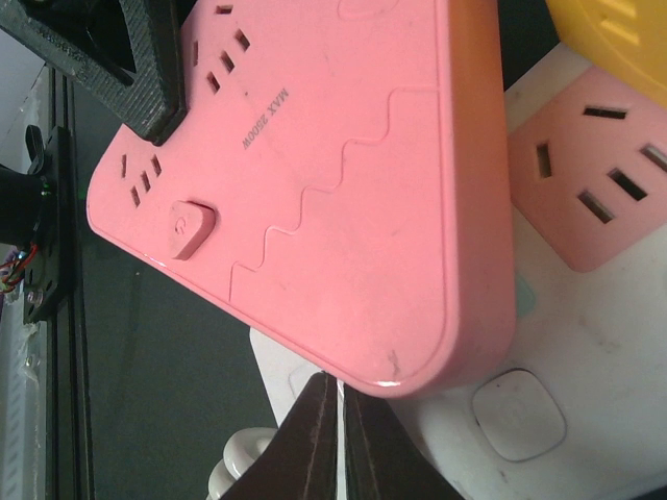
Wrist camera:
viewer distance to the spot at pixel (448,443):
0.09 metres
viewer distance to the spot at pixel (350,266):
0.07 metres
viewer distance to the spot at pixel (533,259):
0.08 metres
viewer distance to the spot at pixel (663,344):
0.07 metres
